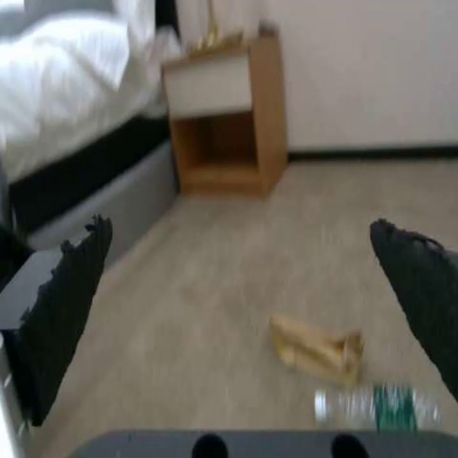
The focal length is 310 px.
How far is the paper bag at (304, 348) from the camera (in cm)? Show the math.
Physical size ≈ 17.7 cm
Edges: (271, 341), (362, 361)
Size in the image = sqrt((362 - 271)^2 + (361 - 341)^2) = 93 px
Distance = focal length * physical size / size in the image = 310 * 17.7 / 93 = 59.0 cm
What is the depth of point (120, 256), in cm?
109.9
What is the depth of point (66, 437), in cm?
61.3
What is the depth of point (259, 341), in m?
0.694
